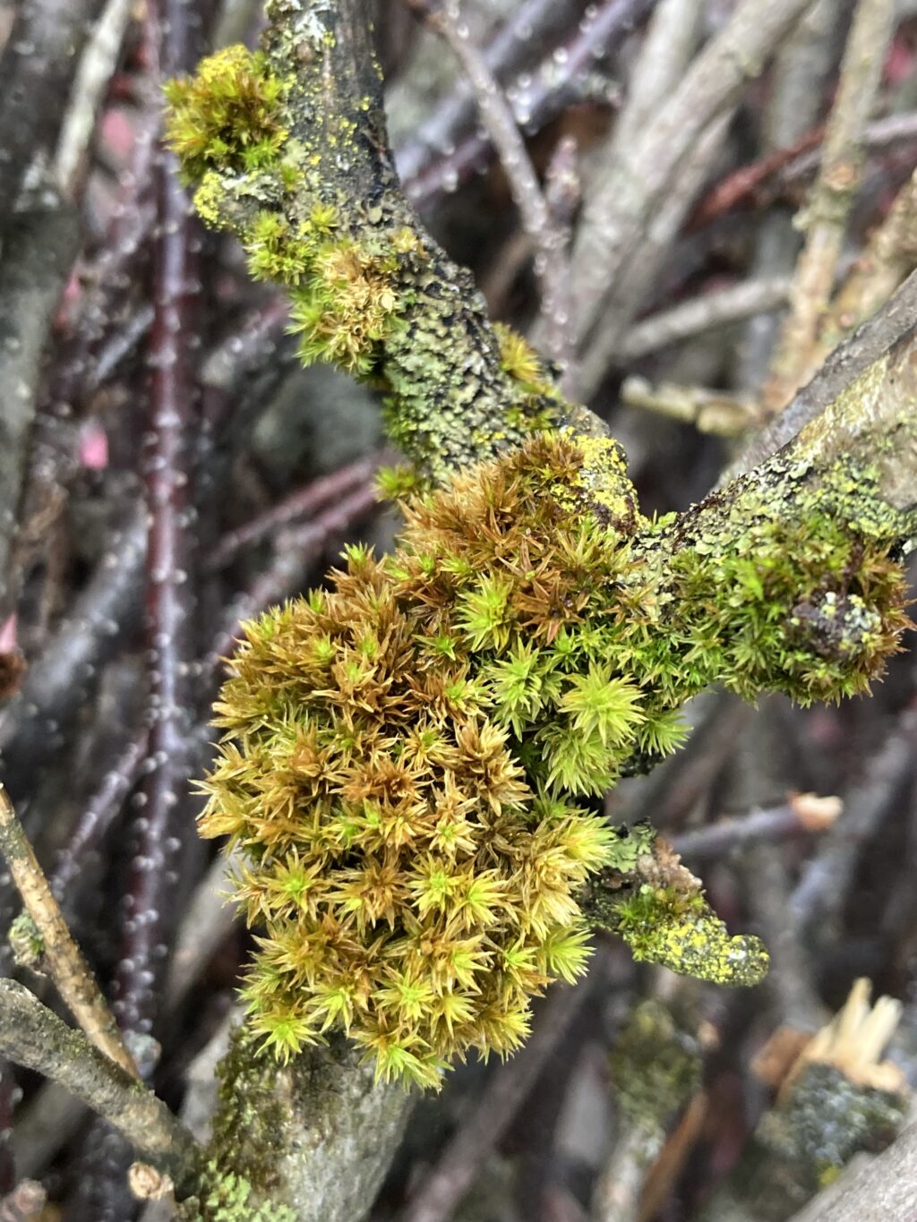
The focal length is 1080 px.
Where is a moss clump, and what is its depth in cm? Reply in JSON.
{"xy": [427, 775], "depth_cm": 7.6}
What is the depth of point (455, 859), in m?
0.075
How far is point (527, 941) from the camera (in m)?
0.078
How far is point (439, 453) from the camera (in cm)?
8.8
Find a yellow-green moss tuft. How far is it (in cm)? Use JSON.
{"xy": [225, 114], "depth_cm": 8.5}
